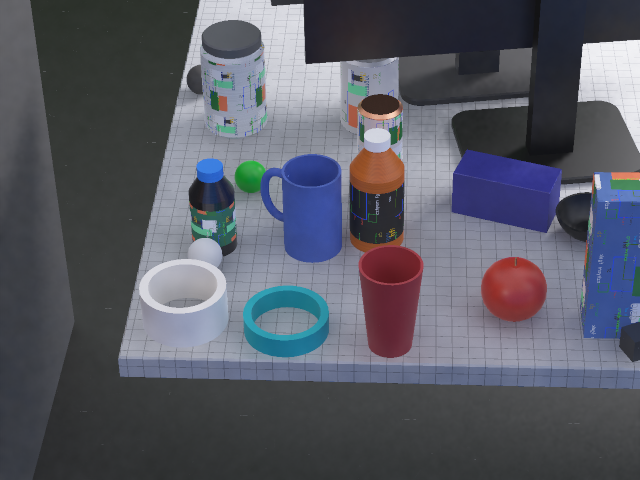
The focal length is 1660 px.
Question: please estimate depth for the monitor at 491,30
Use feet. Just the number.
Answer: 6.5

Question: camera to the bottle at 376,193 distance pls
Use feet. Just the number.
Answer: 6.2

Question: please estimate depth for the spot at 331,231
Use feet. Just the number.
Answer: 6.2

